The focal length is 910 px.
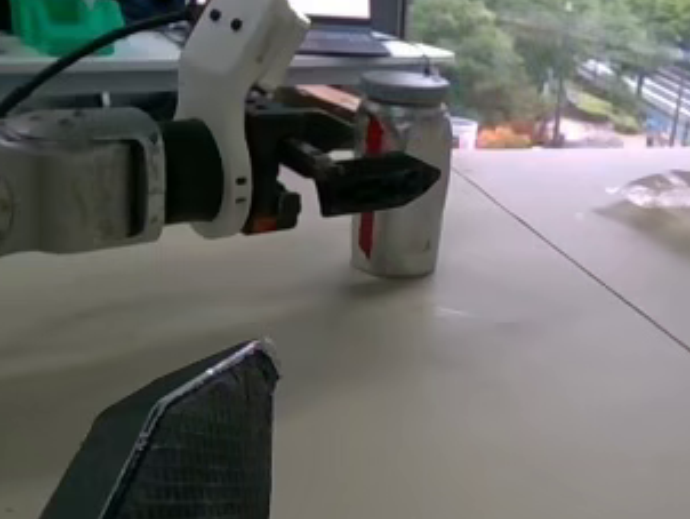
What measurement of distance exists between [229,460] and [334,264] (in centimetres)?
43.6

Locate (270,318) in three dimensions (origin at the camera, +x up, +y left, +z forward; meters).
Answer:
(-0.029, 0.035, 0.451)

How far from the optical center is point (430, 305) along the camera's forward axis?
1.551 feet

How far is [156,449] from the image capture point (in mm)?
78

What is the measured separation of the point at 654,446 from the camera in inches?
13.81

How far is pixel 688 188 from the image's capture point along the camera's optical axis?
0.618 meters

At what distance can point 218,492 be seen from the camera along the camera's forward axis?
0.086 m

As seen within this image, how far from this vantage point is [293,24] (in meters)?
0.416

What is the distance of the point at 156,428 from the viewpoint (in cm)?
8.0

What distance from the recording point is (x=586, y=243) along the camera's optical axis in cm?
57.4

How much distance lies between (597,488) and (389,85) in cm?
24.4

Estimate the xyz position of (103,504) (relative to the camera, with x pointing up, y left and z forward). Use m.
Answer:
(-0.019, 0.018, 0.071)

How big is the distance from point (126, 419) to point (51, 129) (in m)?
0.325

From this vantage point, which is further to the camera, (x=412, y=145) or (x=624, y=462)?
(x=412, y=145)

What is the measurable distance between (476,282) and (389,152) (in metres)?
0.091

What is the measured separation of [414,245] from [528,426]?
0.168m

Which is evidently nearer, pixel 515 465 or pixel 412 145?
pixel 515 465

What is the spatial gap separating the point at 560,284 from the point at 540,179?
212 millimetres

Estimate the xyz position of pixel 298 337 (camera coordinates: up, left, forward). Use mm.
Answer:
(-37, 21, 431)

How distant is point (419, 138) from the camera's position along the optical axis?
0.478 m
